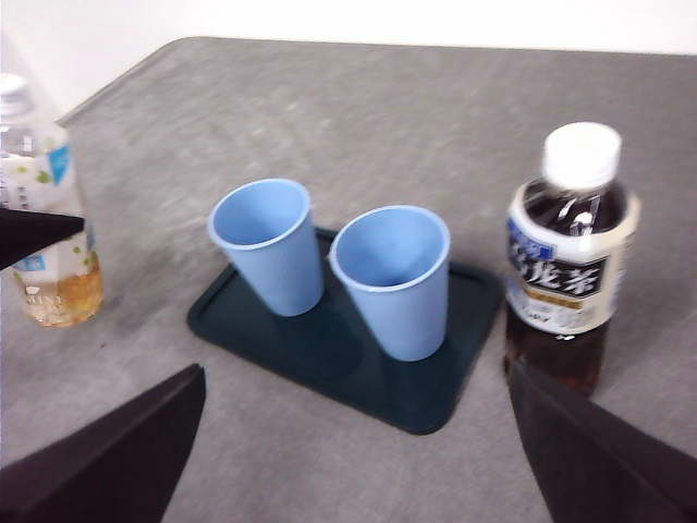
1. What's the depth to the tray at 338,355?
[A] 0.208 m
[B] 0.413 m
B
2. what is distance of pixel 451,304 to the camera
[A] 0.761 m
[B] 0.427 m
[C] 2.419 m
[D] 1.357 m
B
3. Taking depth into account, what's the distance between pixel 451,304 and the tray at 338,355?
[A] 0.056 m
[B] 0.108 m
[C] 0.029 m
B
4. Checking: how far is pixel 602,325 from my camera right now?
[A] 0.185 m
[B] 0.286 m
B
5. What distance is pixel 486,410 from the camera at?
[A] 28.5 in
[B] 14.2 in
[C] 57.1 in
B
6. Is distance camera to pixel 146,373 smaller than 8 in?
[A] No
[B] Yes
A
